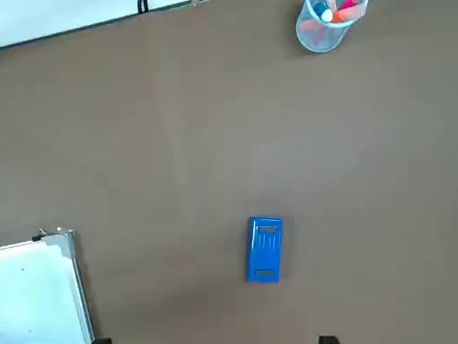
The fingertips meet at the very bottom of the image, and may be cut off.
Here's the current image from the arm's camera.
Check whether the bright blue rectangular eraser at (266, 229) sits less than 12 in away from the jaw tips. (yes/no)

no

